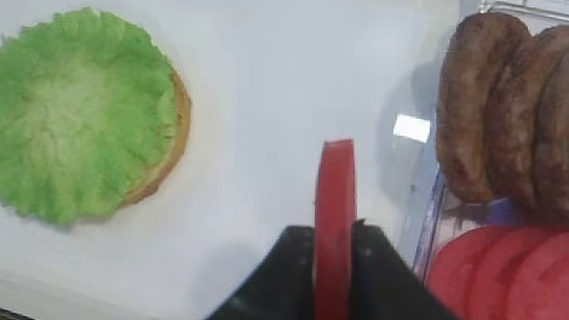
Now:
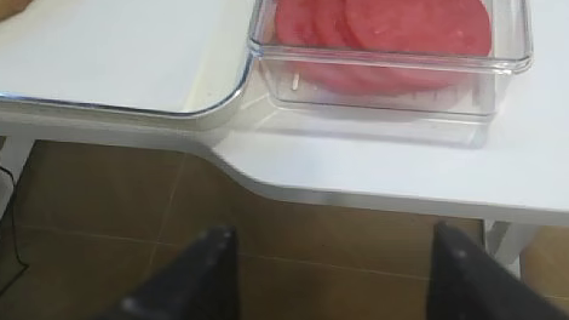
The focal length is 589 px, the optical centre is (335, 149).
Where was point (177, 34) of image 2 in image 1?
hidden
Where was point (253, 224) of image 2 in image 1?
hidden
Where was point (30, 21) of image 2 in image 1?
[163, 207]
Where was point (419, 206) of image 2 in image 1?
out of view
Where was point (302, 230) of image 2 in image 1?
hidden
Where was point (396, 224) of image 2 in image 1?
hidden
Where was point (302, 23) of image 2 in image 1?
[453, 305]
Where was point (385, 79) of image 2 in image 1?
out of view
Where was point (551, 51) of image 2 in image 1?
out of view
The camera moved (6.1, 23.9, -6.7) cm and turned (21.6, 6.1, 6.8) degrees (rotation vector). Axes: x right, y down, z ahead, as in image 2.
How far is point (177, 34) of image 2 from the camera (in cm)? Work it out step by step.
In image 1: hidden, so can't triangulate
Depth ≈ 34.3 cm
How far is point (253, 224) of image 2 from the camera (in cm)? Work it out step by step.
In image 1: hidden, so can't triangulate
Depth ≈ 118.3 cm
